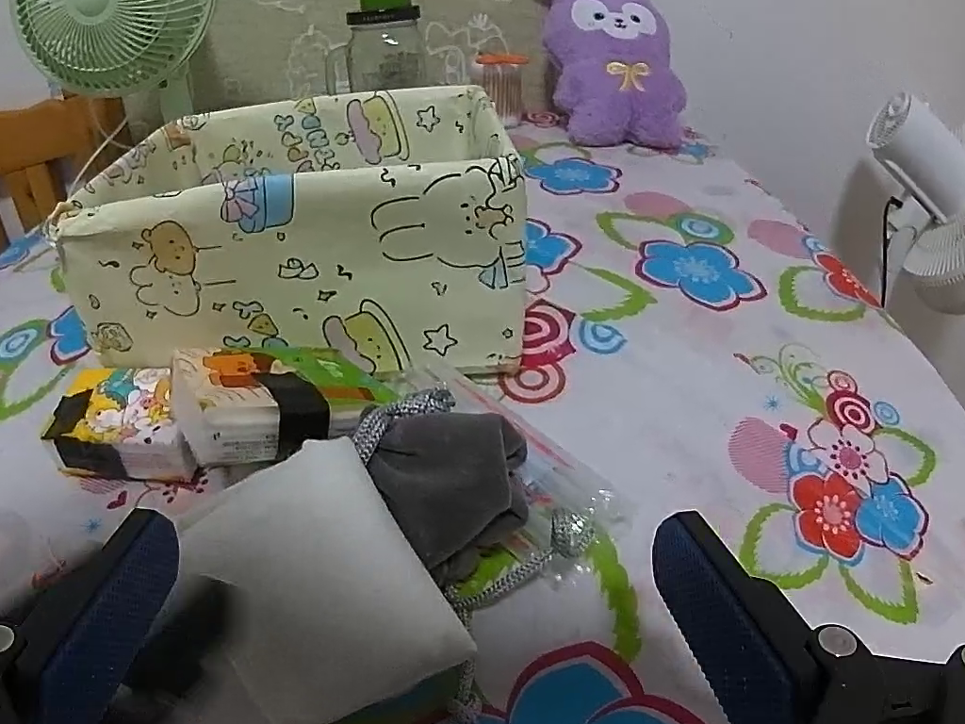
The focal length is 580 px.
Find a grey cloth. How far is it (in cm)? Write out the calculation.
Pixel: (442, 472)
Endpoints: (417, 414), (500, 542)
Apparent size = sqrt((500 - 417)**2 + (542 - 414)**2) = 153 px
True size ~ 4.4 cm
Distance from the camera = focal length * true size / apparent size = 580 * 4.4 / 153 = 16.7 cm
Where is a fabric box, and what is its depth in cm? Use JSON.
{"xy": [358, 225], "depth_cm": 20.8}
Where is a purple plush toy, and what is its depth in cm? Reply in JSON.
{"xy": [619, 90], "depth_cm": 48.8}
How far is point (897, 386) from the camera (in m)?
0.215
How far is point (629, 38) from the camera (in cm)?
48.5
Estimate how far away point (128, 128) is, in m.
0.676
